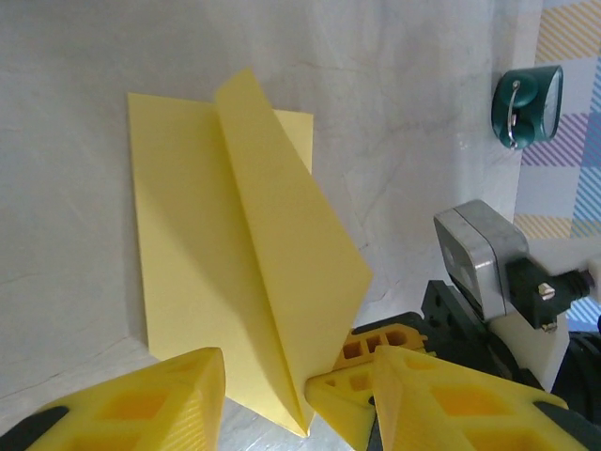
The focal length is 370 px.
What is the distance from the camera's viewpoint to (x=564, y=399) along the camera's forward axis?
174mm

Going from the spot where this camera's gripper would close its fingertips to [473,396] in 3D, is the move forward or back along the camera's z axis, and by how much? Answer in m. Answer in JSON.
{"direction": "back", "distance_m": 0.022}

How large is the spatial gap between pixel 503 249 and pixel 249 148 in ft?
0.349

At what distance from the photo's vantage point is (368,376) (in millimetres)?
179

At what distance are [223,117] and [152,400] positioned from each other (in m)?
0.099

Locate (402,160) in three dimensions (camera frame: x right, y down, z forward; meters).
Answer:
(0.081, -0.050, 0.278)

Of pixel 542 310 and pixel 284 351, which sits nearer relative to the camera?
pixel 542 310

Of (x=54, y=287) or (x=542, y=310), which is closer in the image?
(x=54, y=287)

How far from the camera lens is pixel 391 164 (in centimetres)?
26.5

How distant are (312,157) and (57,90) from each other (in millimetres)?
120

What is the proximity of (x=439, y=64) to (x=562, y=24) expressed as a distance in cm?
49.1

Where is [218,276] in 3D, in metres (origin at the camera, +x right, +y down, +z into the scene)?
(-0.033, 0.022, 0.161)

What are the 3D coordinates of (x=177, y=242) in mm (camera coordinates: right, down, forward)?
(-46, 6, 144)

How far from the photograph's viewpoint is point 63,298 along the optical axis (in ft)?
0.379

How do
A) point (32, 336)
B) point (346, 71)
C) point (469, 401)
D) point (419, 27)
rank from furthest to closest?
point (419, 27)
point (346, 71)
point (32, 336)
point (469, 401)

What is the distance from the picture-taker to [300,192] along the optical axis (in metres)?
0.142

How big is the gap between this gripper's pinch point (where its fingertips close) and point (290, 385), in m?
0.108

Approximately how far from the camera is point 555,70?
408 millimetres

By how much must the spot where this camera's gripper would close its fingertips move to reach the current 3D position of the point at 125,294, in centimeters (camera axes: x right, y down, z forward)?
(-6.1, -1.1, 3.8)

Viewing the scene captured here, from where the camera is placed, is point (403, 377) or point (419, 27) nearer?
point (403, 377)

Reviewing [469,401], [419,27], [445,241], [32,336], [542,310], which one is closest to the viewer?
[469,401]

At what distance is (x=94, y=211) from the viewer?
0.119m

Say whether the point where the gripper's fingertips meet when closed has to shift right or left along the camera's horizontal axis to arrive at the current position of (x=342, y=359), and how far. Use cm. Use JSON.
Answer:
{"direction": "right", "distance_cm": 2.3}

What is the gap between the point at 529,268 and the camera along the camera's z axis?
0.140 metres

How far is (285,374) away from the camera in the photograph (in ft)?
0.617

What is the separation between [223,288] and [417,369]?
104mm

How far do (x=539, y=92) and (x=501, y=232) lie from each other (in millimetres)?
344
